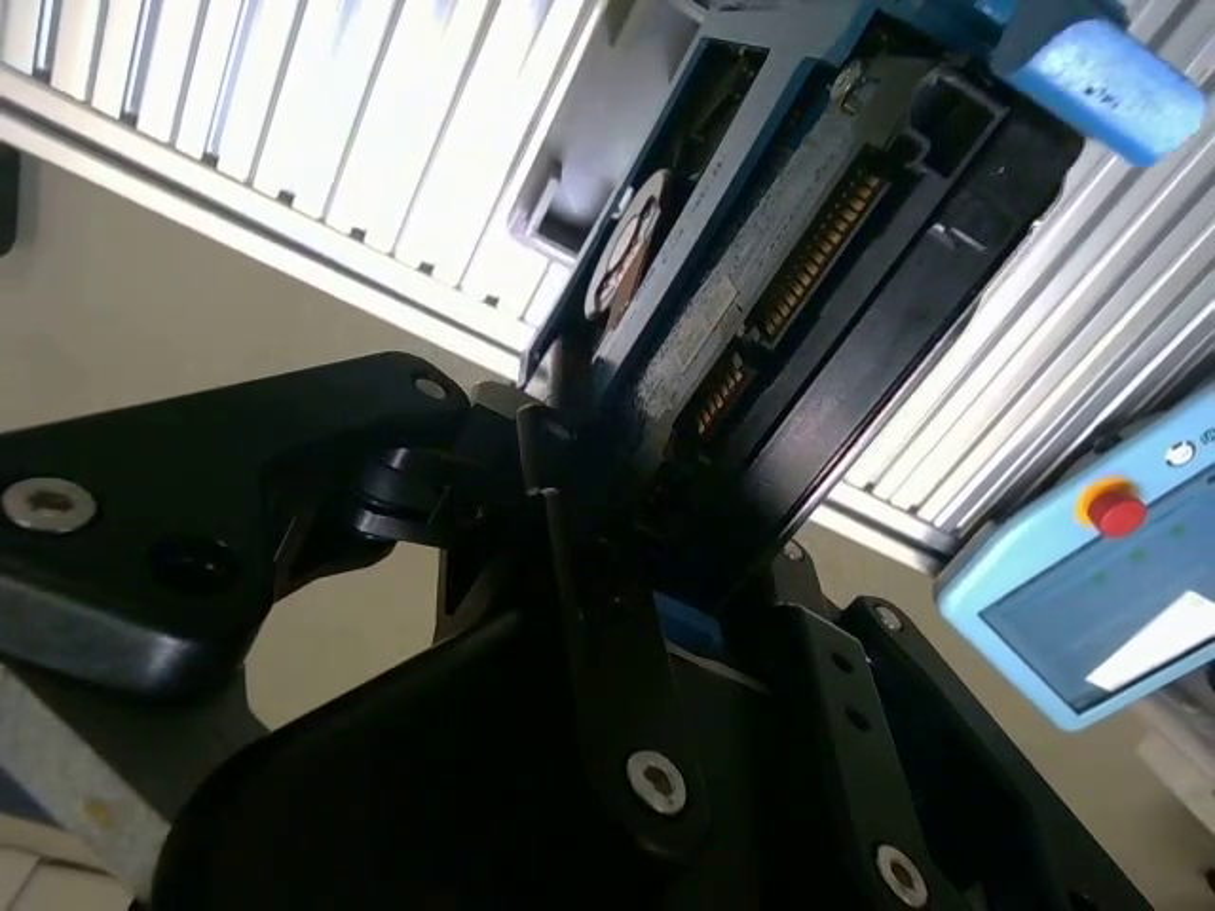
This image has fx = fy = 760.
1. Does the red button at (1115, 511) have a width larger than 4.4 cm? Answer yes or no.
No
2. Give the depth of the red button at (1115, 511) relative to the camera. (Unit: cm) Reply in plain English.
The distance between the lens and the red button at (1115, 511) is 45.9 cm.
